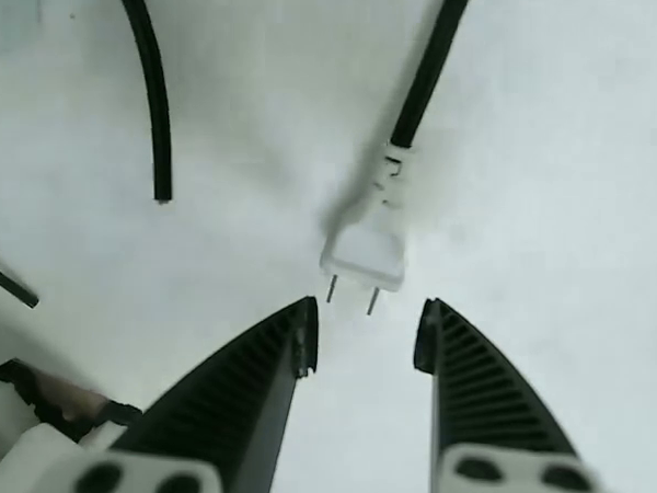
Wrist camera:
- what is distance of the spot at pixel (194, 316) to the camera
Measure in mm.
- 176 mm
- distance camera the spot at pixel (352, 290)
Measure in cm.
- 15.6 cm
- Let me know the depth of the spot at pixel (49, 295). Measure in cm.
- 18.3 cm
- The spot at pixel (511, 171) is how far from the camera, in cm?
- 12.5 cm
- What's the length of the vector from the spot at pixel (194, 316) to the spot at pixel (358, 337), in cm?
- 5.8 cm
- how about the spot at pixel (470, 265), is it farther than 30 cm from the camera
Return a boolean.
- false
